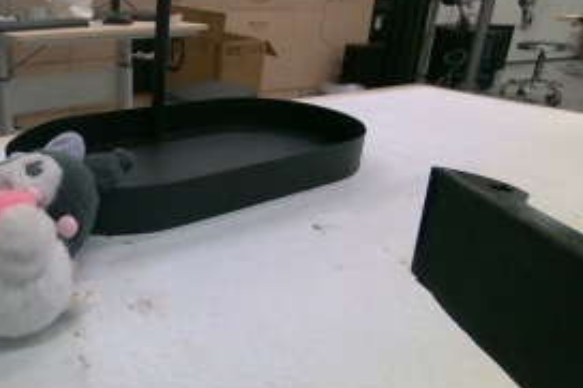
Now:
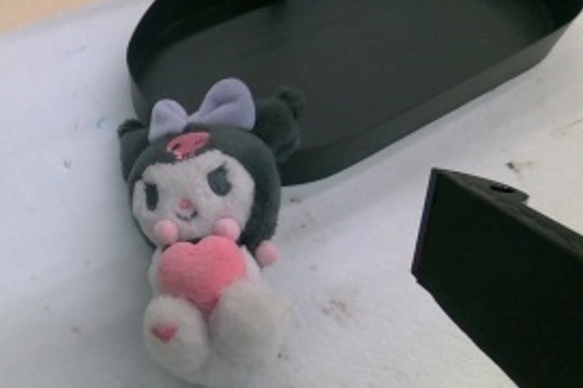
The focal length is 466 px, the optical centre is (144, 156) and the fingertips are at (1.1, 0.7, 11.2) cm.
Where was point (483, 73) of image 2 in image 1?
[284, 158]
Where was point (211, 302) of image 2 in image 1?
out of view
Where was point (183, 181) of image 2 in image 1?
[6, 169]
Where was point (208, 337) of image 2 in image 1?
out of view
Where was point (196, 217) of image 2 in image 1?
[9, 191]
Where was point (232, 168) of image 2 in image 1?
[46, 161]
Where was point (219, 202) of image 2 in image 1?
[30, 180]
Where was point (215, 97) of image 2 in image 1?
[56, 142]
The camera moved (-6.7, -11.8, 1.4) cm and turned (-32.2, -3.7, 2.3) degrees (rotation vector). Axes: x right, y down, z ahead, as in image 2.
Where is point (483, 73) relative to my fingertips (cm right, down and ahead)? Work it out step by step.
Match in image 1: (284, 158)
Lens distortion: small
With the camera's turn undone = (284, 158) rotated by (32.2, 3.7, -2.3) degrees = (342, -147)
Parallax in y = -147 - 73 = -220 px
Pixels from centre = -147 - 156 = -303 px
Depth = (focal length * move down - pixels from centre * move ahead) / parallax = (466 * (-11.8) - (-303) * 1.4) / (-220) = (-5498.8 - (-424.2)) / (-220) = -5074.6 / (-220) = 23.1 cm
Right of the camera ≈ 17.0 cm
Down from the camera ≈ -4.1 cm
Offset = (right, down, depth) - fingertips = (17.0, -4.1, 23.1) - (1.1, 0.7, 11.2) = (15.9, -4.8, 11.9) cm
Between the fingers? no
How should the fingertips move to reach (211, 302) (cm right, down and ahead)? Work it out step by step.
Match in image 1: out of view, so can't triangulate
Depth ≈ 14.9 cm
Right of the camera = (x - centre x) * depth / focal length = (211 - 144) * 14.9 / 466 = 2.1 cm
Down from the camera = (y - centre y) * depth / focal length = (302 - 156) * 14.9 / 466 = 4.7 cm
Offset = (right, down, depth) - fingertips = (2.1, 4.7, 14.9) - (1.1, 0.7, 11.2) = (1.0, 4.0, 3.7) cm
Between the fingers? no
